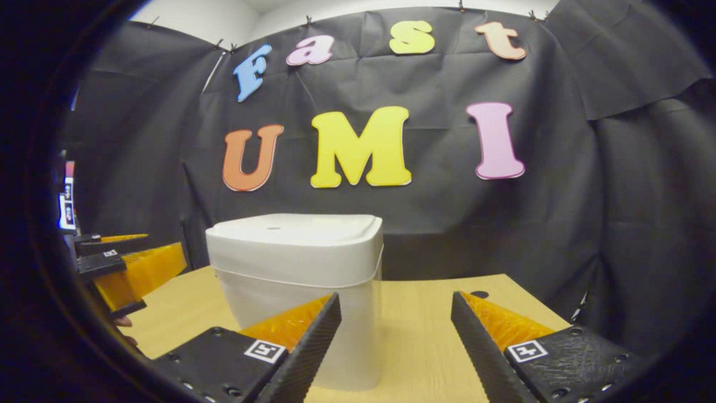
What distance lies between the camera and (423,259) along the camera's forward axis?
71.0cm

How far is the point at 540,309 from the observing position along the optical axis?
0.364m

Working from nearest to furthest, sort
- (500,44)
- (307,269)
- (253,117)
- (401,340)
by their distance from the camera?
(307,269) → (401,340) → (500,44) → (253,117)

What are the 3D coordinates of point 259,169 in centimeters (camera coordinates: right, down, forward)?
(-41.2, -14.3, 87.7)

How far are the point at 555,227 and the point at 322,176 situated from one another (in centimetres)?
85.9

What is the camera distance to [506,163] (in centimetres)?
59.9

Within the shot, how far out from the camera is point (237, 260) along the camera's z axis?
212mm

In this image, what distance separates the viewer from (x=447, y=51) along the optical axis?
0.677 meters

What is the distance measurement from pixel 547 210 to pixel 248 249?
32.54 inches

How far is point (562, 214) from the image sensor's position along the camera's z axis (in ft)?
1.821

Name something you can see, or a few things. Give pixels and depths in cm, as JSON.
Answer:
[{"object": "wooden worktop", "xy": [424, 360], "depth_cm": 30.5}]

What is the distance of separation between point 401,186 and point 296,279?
582 millimetres

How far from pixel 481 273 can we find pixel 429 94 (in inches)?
29.16

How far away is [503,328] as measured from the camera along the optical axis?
0.082 meters

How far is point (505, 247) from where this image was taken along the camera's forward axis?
0.635 m

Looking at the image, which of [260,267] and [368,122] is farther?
[368,122]

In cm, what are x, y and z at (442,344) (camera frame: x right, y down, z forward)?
(15.0, 32.4, 34.7)

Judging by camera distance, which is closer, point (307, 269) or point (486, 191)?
point (307, 269)
